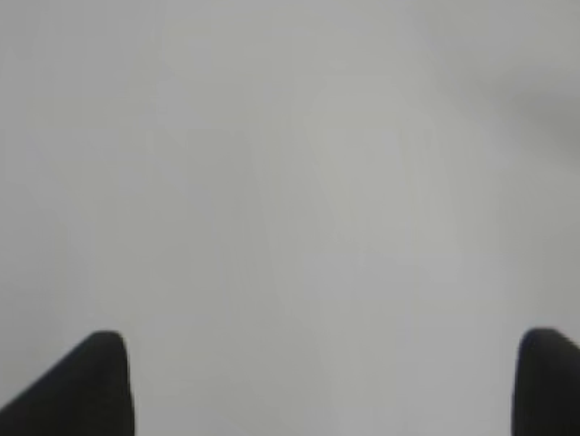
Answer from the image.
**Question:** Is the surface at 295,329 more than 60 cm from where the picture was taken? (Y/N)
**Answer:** N.

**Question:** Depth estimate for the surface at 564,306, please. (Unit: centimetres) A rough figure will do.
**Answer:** It's 40 cm away.

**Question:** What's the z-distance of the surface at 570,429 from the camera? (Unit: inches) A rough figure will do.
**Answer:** 4 in or so.

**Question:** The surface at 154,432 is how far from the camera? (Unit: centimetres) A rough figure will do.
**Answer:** I'd say 38 cm.

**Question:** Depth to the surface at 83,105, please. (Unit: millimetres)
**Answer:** 560 mm, roughly.

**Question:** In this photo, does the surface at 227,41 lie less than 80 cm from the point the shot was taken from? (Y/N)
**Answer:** Y.

